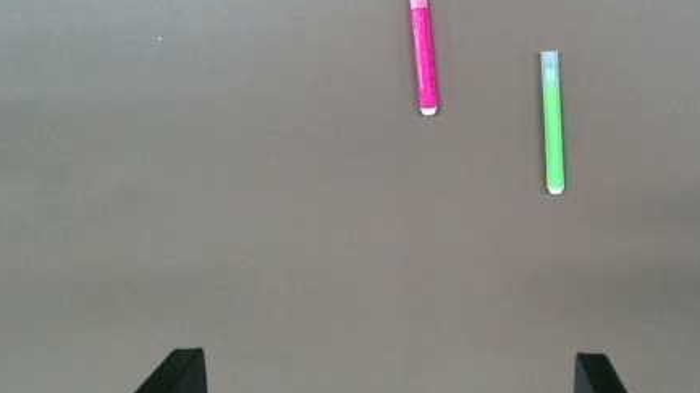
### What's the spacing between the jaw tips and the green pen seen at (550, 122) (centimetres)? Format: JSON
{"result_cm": 43.9}

